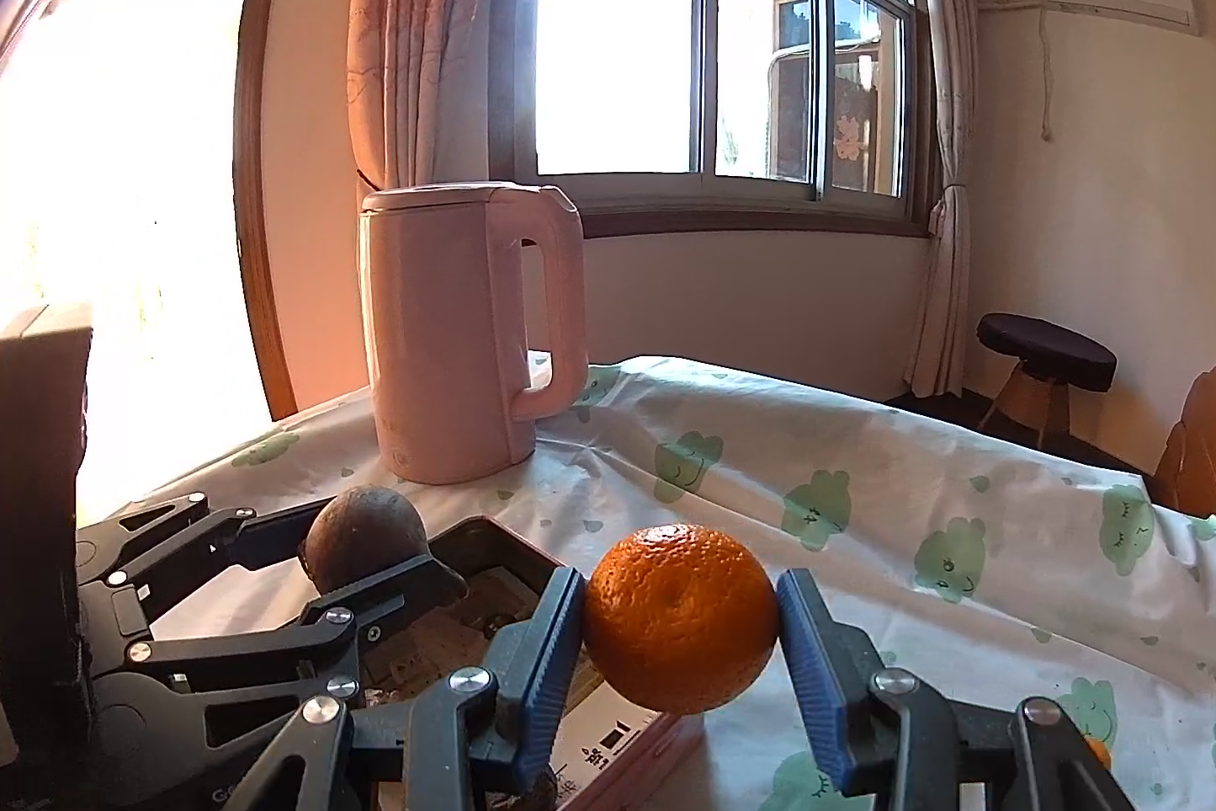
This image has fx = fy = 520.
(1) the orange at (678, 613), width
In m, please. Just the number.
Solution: 0.04
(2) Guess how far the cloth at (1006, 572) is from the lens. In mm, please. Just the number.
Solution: 255
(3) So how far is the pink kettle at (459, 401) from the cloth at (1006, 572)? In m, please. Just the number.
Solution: 0.38
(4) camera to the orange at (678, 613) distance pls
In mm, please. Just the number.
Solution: 103
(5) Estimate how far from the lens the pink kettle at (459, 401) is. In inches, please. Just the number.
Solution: 14
